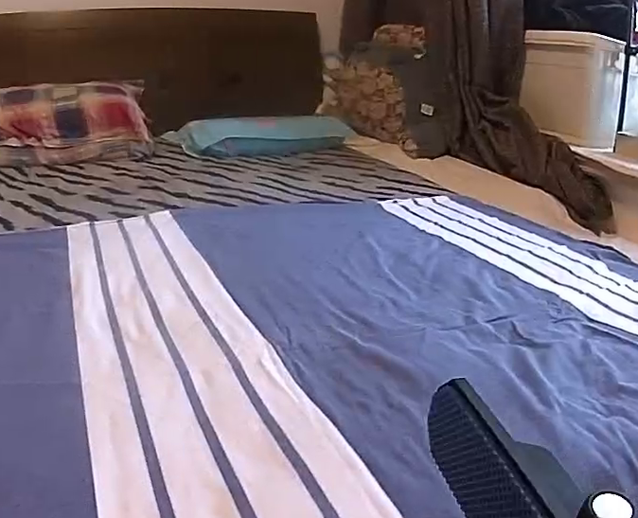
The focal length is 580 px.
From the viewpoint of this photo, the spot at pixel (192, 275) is 3 ft away.
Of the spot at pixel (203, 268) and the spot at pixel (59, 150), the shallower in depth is the spot at pixel (203, 268).
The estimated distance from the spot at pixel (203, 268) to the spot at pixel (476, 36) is 4 ft.
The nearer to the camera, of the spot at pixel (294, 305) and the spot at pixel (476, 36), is the spot at pixel (294, 305).
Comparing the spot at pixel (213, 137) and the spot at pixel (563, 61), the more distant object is the spot at pixel (213, 137).
